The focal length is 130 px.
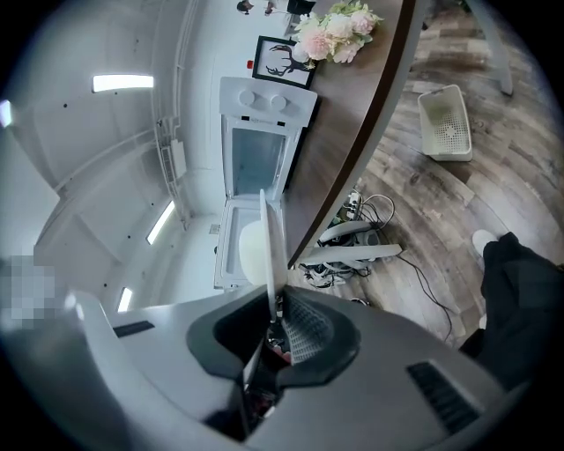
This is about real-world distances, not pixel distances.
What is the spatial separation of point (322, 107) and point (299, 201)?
0.267 metres

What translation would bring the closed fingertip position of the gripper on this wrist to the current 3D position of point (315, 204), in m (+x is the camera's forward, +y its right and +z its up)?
(0.196, 0.085, 0.097)

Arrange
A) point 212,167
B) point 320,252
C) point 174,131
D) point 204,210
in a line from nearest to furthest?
1. point 320,252
2. point 174,131
3. point 212,167
4. point 204,210

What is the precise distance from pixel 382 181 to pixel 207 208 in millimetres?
4940

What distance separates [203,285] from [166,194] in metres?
2.698

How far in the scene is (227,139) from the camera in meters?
0.357

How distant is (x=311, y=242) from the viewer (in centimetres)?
39.1

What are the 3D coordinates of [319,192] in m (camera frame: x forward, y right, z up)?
(0.287, 0.083, 0.070)

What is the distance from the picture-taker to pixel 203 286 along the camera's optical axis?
2949mm

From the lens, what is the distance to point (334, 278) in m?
1.067

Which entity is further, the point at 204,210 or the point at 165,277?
the point at 204,210

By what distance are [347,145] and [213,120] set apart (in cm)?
378.4

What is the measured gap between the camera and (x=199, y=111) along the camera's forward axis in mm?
2296

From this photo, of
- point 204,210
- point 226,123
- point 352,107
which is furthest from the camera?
point 204,210

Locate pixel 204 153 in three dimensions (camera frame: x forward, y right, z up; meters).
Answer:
(3.106, -2.118, 1.927)

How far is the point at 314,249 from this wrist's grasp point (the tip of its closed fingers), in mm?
459

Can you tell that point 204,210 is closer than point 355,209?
No

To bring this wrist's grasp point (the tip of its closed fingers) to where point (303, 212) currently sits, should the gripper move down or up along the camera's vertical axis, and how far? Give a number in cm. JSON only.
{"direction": "up", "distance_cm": 8.4}

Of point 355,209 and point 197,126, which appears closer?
point 355,209

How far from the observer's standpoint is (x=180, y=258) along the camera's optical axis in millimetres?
3182

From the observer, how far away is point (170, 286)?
105.68 inches

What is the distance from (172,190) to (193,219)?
1.348m

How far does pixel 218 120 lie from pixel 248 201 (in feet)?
11.258

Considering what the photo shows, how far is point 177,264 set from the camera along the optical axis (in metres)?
3.057

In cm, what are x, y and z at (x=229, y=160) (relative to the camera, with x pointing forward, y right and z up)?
(41.7, -18.1, 21.8)

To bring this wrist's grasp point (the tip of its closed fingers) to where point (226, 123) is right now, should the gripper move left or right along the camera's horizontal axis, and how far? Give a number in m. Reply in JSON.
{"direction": "left", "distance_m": 0.154}

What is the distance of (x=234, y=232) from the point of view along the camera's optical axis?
0.491 meters
